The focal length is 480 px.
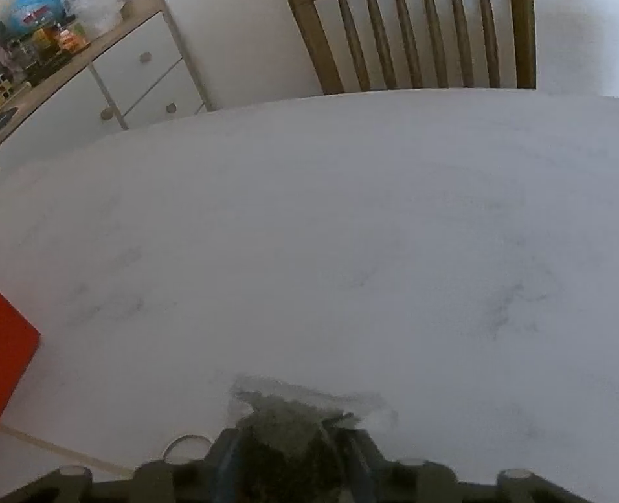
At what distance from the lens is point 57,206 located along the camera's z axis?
0.393 meters

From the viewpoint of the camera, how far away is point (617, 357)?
0.157 meters

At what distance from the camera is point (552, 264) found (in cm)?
19.8

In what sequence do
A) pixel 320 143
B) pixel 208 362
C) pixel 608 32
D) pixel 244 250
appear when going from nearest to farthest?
pixel 208 362
pixel 244 250
pixel 320 143
pixel 608 32

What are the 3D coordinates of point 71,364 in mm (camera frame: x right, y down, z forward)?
(-132, 59, 239)

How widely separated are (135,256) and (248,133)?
5.16 inches

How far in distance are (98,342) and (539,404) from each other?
0.723 feet

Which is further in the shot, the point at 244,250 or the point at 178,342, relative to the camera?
the point at 244,250

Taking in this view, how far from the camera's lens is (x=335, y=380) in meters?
0.188

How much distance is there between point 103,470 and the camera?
0.183 meters

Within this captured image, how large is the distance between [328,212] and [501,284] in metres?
0.105

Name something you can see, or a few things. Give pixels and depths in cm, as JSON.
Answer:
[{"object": "cluttered sideboard", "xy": [75, 70], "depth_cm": 75.3}]

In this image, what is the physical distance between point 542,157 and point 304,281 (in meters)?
0.154

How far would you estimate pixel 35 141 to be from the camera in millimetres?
673

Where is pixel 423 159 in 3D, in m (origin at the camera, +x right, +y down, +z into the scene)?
(0.067, -0.055, 0.276)

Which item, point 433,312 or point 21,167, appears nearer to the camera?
point 433,312

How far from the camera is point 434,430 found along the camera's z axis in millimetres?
159

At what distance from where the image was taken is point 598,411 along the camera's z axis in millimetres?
145
